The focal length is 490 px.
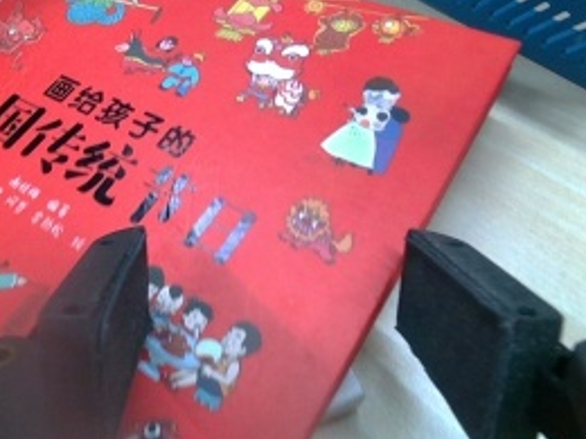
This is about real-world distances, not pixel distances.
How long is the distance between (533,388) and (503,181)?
0.309 ft

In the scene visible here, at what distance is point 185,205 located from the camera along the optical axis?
10.8cm

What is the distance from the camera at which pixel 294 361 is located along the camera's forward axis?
3.51 inches

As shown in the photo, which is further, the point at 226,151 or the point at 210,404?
the point at 226,151

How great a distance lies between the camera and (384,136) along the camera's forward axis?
0.12 metres

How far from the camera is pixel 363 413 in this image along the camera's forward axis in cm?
12.2

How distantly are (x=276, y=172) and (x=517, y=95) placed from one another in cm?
9.6

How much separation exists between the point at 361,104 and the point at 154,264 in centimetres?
7.1

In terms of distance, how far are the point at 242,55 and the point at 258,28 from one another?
0.01 metres

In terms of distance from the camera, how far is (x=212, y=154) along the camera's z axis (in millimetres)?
120

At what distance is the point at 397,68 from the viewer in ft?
0.47

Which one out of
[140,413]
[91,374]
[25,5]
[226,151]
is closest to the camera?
[91,374]

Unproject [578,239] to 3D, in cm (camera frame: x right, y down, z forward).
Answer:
(7.7, 0.6, 14.3)

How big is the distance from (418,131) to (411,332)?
0.05 meters

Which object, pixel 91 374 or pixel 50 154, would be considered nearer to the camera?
pixel 91 374

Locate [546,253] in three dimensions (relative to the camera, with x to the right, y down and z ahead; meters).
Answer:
(0.068, 0.009, 0.142)

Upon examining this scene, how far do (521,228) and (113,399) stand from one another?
4.73 inches

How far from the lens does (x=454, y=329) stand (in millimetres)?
80

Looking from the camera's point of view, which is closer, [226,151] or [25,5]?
[226,151]

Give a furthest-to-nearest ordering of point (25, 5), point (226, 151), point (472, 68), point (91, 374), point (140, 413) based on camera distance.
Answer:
point (25, 5) → point (472, 68) → point (226, 151) → point (140, 413) → point (91, 374)

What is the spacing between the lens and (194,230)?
0.339ft

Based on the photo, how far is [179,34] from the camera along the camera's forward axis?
15.7cm

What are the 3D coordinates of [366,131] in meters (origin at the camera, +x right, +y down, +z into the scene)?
(0.018, -0.022, 0.126)
